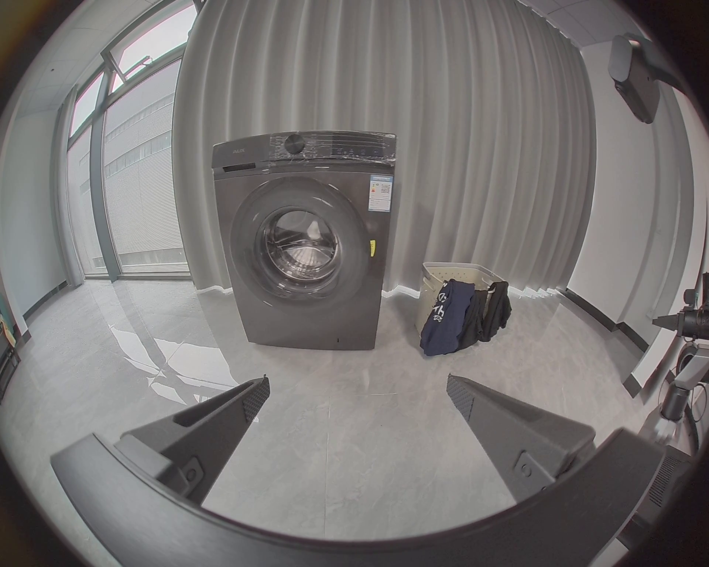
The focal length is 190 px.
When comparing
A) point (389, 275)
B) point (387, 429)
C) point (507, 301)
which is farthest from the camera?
point (389, 275)

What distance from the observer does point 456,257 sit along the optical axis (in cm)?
122.7

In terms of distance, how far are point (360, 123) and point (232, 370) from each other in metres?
1.363

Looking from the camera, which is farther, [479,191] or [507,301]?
[479,191]

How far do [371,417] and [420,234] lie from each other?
3.474ft

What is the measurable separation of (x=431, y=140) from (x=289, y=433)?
154.3cm

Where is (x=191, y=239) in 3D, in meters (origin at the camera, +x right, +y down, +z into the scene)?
(-1.129, -0.303, 1.066)

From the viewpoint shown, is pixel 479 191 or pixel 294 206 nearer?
pixel 294 206

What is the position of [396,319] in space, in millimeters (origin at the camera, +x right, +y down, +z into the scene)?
(241, 208, 1088)

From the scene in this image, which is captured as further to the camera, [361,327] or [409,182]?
[409,182]

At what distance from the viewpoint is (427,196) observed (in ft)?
3.540

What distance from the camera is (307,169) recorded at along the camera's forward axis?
20.03 inches

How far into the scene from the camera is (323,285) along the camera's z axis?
2.268 feet

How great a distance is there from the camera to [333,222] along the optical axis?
0.592m

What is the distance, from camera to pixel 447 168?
3.153ft

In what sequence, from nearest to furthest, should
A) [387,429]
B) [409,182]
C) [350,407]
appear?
1. [387,429]
2. [350,407]
3. [409,182]

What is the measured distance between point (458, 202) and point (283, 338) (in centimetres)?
126.4

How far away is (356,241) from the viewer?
0.622m

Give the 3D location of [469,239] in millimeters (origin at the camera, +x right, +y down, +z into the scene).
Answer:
(804, -306, 1204)

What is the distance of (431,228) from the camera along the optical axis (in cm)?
113.2

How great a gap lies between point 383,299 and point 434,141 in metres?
1.043

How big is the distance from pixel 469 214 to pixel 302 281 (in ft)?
3.705

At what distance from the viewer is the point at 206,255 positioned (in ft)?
3.821
